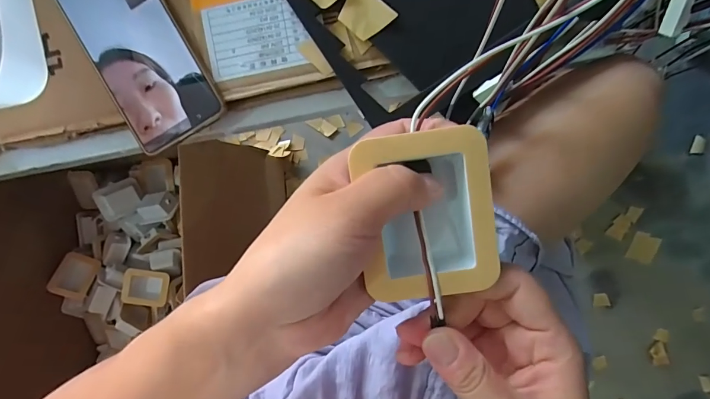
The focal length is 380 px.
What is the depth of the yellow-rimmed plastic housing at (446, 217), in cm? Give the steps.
Opposite edges: (425, 130), (445, 296)
Physical size ≈ 8.7 cm
Size in pixels = √((445 − 425)² + (296 − 130)²) = 167 px
Distance = focal length × physical size / size in pixels = 380 × 8.7 / 167 = 19.8 cm
